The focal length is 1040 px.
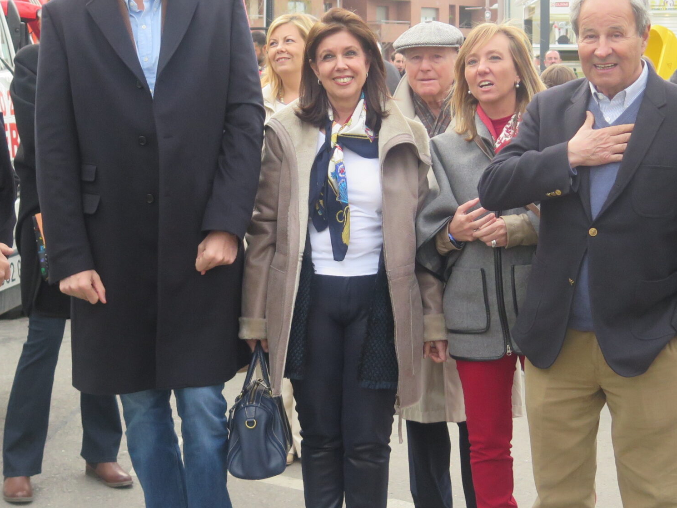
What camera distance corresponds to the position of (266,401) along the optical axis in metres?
3.46

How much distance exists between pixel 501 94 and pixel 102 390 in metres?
1.68

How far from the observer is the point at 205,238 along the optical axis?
3.38 meters

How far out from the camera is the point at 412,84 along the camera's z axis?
4241 millimetres

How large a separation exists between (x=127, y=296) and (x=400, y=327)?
0.90m

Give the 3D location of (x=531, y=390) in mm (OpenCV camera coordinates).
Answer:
(600, 426, 3286)

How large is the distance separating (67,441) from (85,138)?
249 centimetres

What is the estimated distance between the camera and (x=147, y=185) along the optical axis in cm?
334

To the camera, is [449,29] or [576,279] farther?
[449,29]

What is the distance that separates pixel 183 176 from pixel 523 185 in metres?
1.07

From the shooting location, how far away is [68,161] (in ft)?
10.9

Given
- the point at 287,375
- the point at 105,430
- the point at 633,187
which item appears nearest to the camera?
the point at 633,187

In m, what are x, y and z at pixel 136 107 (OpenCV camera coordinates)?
(-0.65, -0.47, 3.32)

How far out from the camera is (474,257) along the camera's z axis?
3532 millimetres

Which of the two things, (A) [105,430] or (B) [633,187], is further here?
(A) [105,430]

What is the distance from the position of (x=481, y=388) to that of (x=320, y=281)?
647 millimetres

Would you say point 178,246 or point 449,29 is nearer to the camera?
point 178,246

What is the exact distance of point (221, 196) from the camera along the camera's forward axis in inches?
132

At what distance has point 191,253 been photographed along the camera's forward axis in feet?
11.1

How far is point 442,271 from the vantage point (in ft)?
11.8

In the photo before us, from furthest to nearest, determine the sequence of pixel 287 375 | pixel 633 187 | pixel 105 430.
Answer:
pixel 105 430 > pixel 287 375 > pixel 633 187

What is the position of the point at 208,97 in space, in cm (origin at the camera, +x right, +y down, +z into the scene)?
(-43, -51, 339)

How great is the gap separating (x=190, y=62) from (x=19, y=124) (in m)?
1.22
